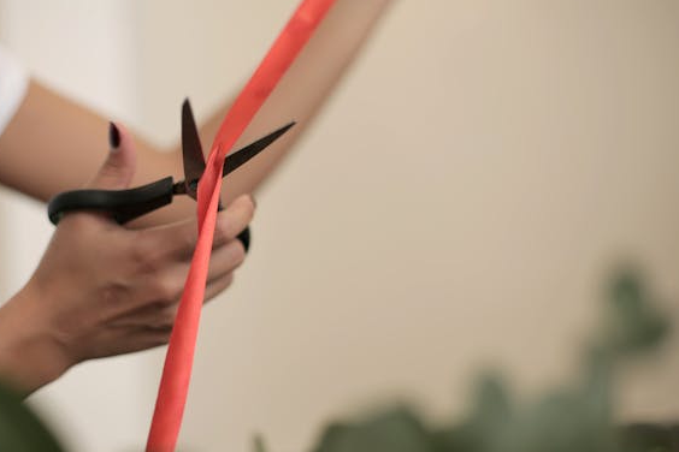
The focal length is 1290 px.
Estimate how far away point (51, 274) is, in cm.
92.6
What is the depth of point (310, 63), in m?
1.186
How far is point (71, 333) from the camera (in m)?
0.930
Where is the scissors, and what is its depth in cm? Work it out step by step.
Location: (163, 186)
Edges: (52, 220), (293, 124)
Size in pixels = sqrt((293 - 52)^2 + (220 - 124)^2) = 259 px
Physical size: about 17.7 cm
Distance from the camera = focal length * physical size / size in pixels = 1290 * 17.7 / 259 = 88.2 cm
